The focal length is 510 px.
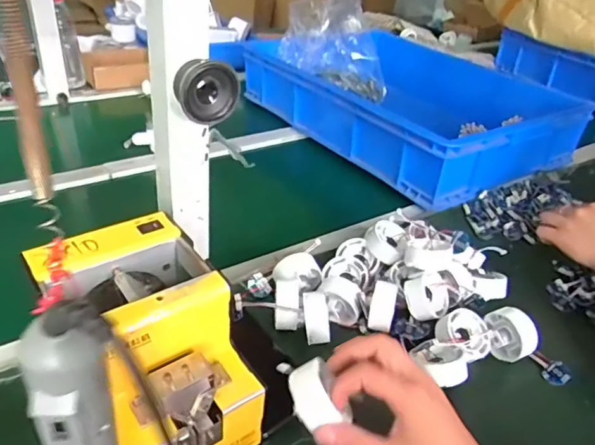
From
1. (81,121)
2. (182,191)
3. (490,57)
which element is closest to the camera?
(182,191)

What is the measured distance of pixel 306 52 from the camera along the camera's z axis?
1092 millimetres

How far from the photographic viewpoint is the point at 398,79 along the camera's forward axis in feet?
3.920

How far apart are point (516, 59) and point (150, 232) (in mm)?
1316

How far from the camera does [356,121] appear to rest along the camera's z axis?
0.852 meters

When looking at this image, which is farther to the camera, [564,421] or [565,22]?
[565,22]

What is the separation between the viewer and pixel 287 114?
1025 millimetres

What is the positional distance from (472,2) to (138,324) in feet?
6.413

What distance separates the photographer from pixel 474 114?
1.083m

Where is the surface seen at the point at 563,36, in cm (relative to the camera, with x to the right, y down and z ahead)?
(67.8, -47.3, 128.8)

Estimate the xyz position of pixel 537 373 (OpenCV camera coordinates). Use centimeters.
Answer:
(25.9, 16.4, 54.6)

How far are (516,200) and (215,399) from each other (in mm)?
624

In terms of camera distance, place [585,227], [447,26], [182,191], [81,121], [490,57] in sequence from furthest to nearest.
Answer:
[447,26] > [490,57] > [81,121] > [585,227] > [182,191]

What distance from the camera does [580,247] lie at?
65.2cm

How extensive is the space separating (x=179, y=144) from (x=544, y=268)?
527 mm

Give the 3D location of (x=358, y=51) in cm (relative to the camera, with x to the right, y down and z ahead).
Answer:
(13.4, -37.6, 111.1)

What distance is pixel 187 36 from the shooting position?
1.384ft

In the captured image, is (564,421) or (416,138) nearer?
(564,421)

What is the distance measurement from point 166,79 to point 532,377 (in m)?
0.482

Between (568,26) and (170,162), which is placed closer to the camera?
(170,162)

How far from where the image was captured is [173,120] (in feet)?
1.484

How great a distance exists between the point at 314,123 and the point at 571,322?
553 millimetres

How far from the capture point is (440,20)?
1.989 metres
